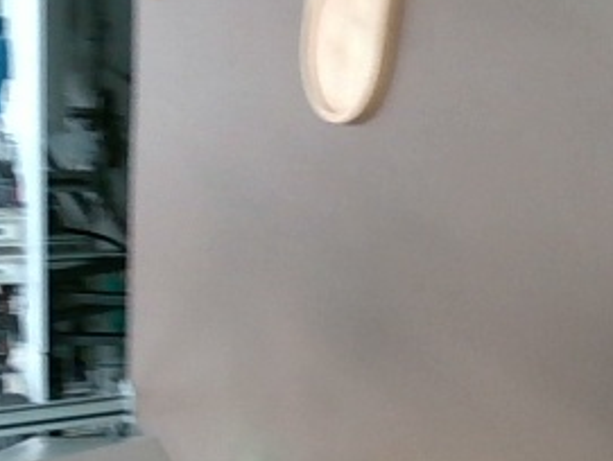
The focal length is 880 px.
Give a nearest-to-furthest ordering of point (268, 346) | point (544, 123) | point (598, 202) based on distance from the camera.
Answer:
point (598, 202) < point (544, 123) < point (268, 346)

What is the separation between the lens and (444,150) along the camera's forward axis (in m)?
0.68

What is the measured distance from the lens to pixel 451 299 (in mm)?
677

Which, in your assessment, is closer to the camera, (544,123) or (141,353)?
(544,123)

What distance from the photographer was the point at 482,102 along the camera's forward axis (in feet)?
2.10

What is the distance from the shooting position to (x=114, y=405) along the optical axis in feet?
5.43

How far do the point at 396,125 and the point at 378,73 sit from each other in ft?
0.15

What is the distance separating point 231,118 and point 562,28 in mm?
577

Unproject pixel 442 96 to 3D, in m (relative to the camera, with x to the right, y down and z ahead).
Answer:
(0.102, -0.100, 0.685)

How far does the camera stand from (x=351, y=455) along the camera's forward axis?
83.1cm

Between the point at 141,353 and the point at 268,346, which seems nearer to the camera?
the point at 268,346

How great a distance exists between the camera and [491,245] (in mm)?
633

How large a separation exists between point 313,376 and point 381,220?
0.22 m

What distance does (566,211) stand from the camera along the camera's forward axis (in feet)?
1.85

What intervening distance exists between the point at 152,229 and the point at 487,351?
88.8 cm

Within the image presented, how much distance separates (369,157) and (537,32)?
22.7cm

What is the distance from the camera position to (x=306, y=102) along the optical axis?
35.19 inches

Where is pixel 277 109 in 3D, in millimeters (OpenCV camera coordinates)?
(-33, -128, 965)

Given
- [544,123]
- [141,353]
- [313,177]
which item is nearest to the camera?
[544,123]

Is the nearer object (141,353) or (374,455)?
(374,455)

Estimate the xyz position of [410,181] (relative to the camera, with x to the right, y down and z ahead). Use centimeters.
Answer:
(8.4, -3.8, 72.7)

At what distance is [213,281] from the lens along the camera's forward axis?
3.854 ft

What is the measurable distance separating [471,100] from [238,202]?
1.548ft
